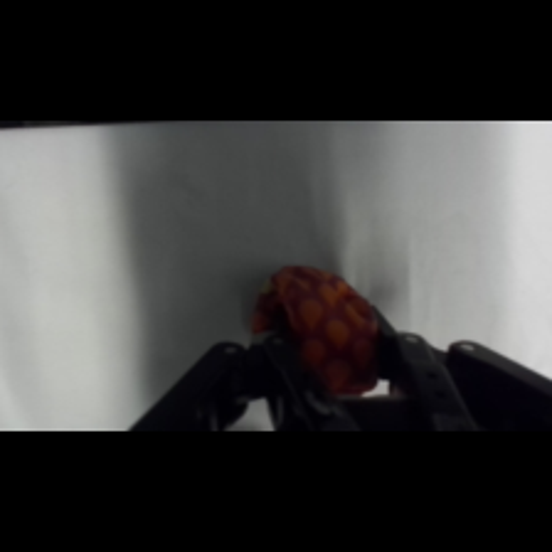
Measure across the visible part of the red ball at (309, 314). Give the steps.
True size: about 6.0 cm
Opposite edges: (268, 281), (376, 368)
Size in pixels = sqrt((376 - 268)^2 + (368 - 281)^2) = 139 px
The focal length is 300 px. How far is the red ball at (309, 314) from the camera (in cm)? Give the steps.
Depth = focal length * true size / size in pixels = 300 * 6.0 / 139 = 12.9 cm
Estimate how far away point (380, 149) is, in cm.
17.3
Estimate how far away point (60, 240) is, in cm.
14.9
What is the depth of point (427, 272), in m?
0.184
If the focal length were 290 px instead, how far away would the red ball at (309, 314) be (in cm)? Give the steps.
Depth = focal length * true size / size in pixels = 290 * 6.0 / 139 = 12.5 cm
